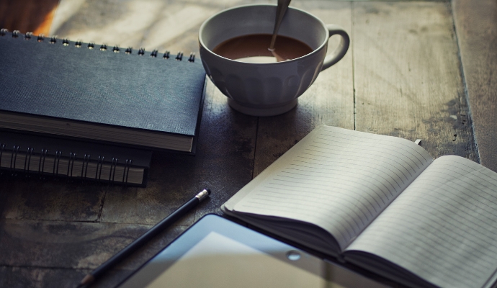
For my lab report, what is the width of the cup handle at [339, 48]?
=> About 20 mm across.
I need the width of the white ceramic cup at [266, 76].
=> Maybe 128 mm.
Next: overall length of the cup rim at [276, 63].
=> around 112 mm
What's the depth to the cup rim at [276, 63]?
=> Depth: 629 mm.
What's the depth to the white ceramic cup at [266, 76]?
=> That's 638 mm.
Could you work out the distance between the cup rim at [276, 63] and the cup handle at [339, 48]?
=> They're about 90 mm apart.
